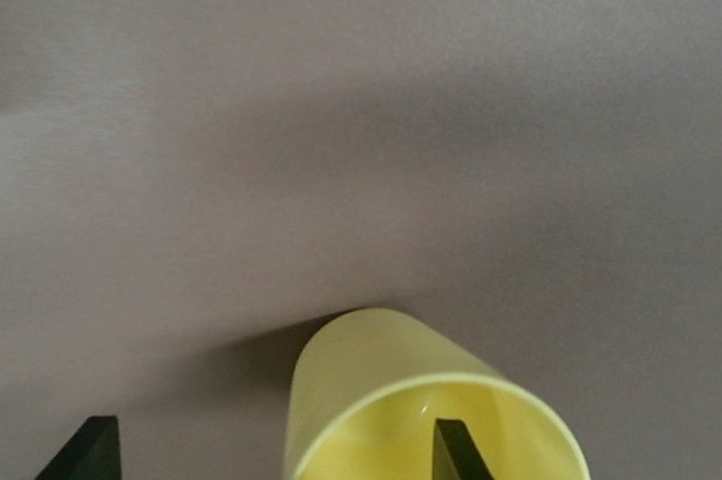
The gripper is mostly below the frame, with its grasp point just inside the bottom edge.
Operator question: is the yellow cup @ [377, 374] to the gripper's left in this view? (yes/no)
no

